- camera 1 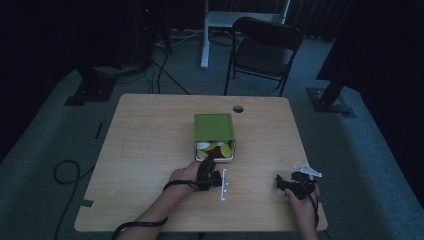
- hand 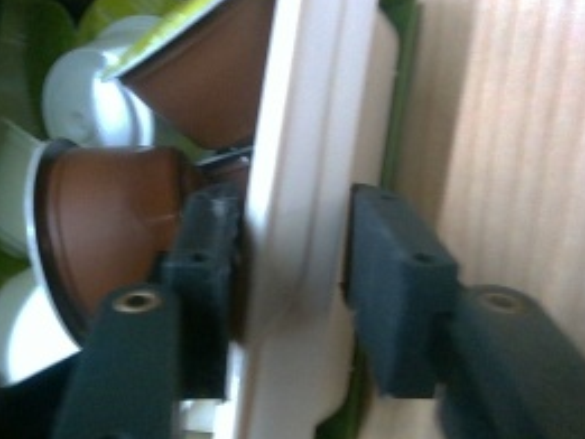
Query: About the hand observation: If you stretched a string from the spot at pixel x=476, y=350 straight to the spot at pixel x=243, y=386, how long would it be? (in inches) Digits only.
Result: 1.6
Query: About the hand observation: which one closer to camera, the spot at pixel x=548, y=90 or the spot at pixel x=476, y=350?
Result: spot at pixel x=476, y=350
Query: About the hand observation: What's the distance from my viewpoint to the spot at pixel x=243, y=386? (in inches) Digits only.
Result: 3.4
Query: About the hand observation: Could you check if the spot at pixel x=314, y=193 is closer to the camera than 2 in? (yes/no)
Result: No.
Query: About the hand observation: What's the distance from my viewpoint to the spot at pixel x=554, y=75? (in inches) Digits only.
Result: 4.4
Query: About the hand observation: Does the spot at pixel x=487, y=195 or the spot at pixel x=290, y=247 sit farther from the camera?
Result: spot at pixel x=487, y=195
